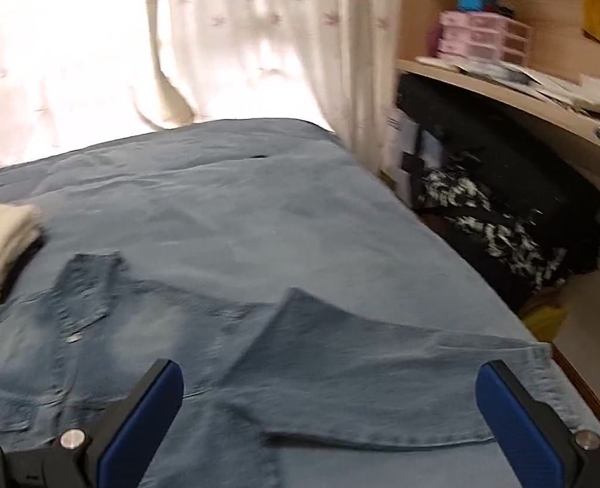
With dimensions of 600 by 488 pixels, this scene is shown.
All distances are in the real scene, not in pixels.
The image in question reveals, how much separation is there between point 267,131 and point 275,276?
0.733 meters

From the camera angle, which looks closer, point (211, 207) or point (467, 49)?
point (211, 207)

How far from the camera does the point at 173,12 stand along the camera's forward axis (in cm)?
104.1

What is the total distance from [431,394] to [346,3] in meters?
1.270

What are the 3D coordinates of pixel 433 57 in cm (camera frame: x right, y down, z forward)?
(45.5, -66.0, 107.8)

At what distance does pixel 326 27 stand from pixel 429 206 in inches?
29.61

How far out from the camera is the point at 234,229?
27.33 inches

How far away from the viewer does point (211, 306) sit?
52.2 cm

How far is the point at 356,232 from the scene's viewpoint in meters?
0.672

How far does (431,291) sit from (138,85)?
123.1 centimetres

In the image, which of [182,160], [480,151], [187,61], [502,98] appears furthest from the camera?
[187,61]

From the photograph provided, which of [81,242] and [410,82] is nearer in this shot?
[81,242]

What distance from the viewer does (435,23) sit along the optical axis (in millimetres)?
1047

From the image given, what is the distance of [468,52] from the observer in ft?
2.965

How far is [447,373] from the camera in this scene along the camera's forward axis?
399 millimetres

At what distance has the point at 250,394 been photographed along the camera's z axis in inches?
14.63

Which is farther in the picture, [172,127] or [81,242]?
[172,127]

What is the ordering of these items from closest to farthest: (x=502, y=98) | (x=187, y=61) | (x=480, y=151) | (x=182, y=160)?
(x=502, y=98), (x=480, y=151), (x=182, y=160), (x=187, y=61)

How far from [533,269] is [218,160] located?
88.8cm

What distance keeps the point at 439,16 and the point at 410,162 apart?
57.9cm

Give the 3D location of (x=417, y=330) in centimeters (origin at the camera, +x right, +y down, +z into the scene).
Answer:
(16.0, 11.8, 46.4)

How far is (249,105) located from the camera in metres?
1.331

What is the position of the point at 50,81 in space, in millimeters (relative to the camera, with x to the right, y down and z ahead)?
(-987, -636, 1045)
